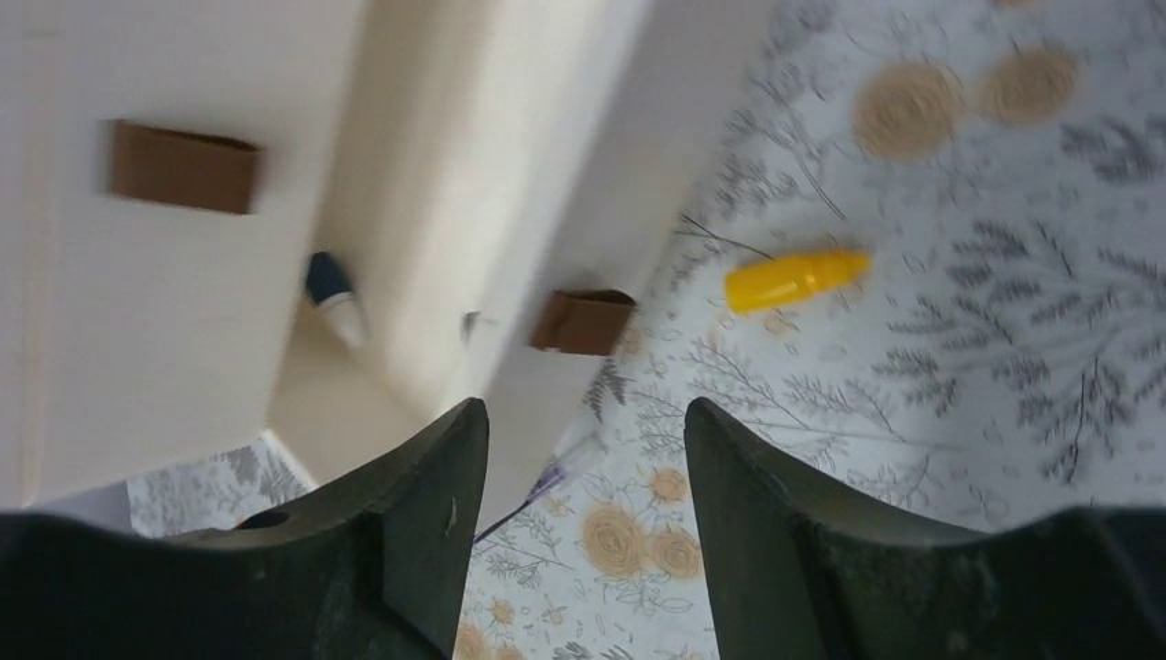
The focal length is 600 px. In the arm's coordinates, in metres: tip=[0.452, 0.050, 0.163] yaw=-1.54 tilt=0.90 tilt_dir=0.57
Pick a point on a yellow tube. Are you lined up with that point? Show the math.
Yellow tube: at (774, 282)
Where the gripper would land if it went straight down: (773, 334)
Gap right in the image ≈ 0.006 m
Gap up in the image ≈ 0.025 m
Image right, in the arm's axes = (cos(yaw), sin(yaw)) = (cos(-1.54), sin(-1.54)) = (0.031, -1.000)
Image up, in the arm's axes = (-sin(yaw), cos(yaw)) = (1.000, 0.031)
Move = gap right × image right + gap up × image up = 0.006 × (0.031, -1.000) + 0.025 × (1.000, 0.031) = (0.025, -0.005) m
New position = tip + move = (0.452, 0.050) + (0.025, -0.005) = (0.477, 0.045) m
Length of the move = √(0.025² + (-0.005)²) = 0.025 m
Lined up (within 0.02 m)? 0.025 ≥ 0.02, so no
